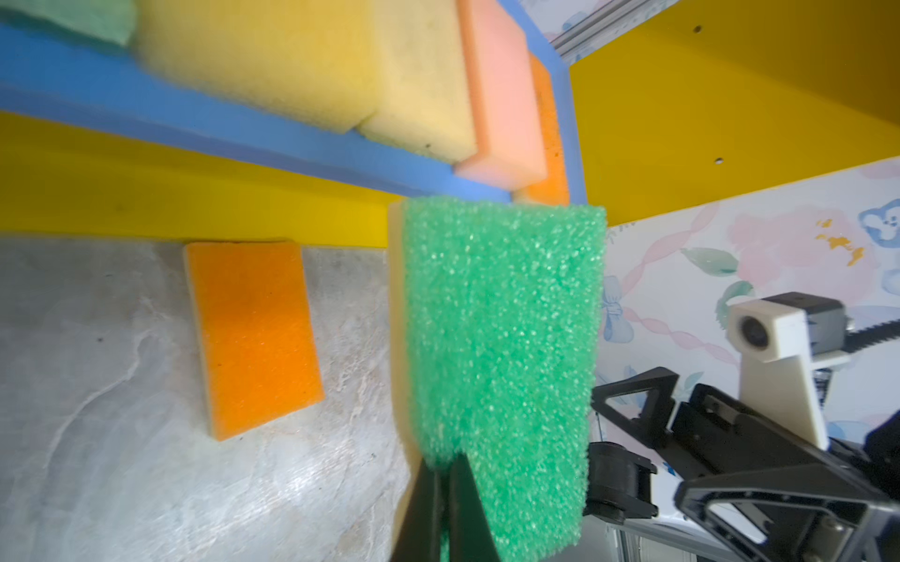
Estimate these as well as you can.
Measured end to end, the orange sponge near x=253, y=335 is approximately 11.5 cm.
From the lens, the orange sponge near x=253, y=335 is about 21.1 cm away.
